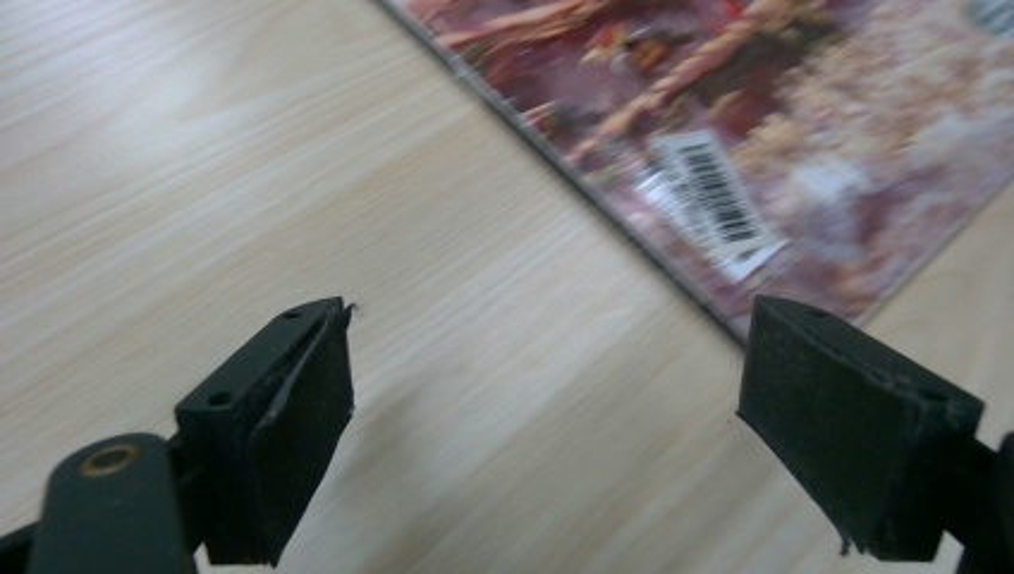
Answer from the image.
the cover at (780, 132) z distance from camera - 0.150 m
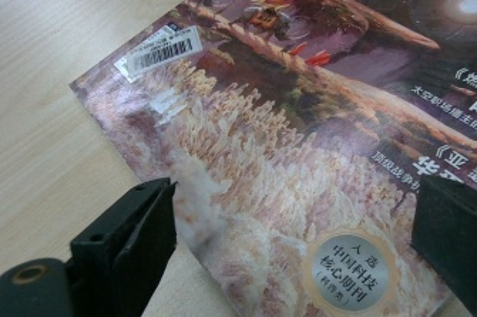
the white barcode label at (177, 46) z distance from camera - 0.166 m
